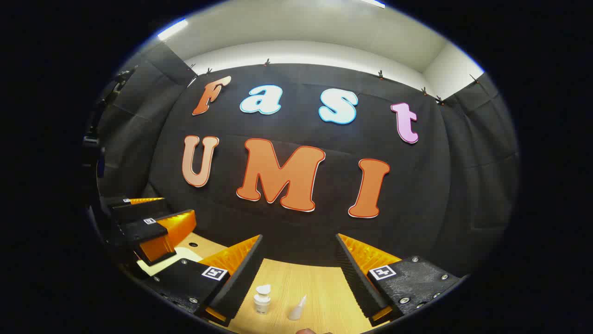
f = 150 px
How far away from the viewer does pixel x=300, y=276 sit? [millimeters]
The depth is 527 millimeters.
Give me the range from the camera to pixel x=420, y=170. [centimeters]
58 centimeters, roughly.
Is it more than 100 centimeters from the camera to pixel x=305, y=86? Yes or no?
no
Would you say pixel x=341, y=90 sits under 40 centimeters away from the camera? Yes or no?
no
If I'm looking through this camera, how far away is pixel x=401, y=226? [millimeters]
That's 577 millimeters.
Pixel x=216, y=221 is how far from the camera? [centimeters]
Around 64 centimeters.
